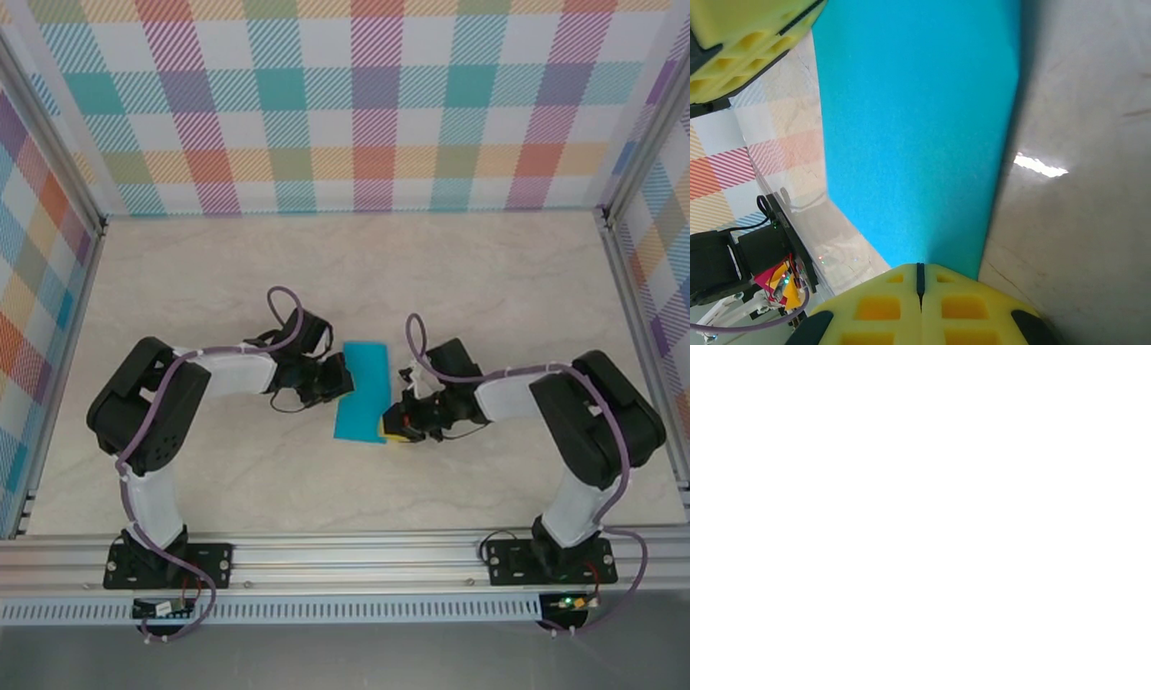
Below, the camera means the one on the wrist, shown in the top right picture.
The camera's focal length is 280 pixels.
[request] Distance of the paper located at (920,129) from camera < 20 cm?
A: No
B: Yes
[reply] B
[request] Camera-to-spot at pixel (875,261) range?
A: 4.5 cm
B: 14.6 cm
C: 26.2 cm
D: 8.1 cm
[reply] B
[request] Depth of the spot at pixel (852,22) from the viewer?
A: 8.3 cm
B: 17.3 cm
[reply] A
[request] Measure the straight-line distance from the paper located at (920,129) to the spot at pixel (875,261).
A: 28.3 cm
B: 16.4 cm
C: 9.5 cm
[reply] C
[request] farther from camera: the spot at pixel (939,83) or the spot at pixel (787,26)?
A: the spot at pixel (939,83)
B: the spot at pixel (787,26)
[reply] B
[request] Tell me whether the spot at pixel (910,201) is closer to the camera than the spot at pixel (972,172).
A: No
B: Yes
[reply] A
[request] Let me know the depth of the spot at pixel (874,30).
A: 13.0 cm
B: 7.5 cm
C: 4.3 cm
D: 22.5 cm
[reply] B
